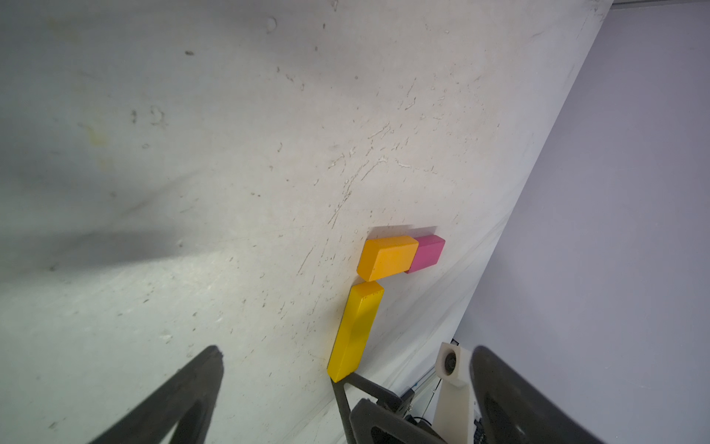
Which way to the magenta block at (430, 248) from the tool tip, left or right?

right

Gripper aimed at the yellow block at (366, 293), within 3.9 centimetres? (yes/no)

no

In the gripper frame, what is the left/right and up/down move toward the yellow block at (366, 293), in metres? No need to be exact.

right 0.01 metres; down 0.06 metres

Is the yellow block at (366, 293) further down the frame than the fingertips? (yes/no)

no

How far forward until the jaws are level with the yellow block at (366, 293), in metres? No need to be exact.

approximately 0.10 metres

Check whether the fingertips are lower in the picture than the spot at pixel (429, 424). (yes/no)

no

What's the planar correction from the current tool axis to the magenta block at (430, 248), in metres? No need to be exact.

right 0.08 metres; down 0.05 metres

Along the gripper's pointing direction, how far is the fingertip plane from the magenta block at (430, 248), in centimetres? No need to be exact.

approximately 15 centimetres

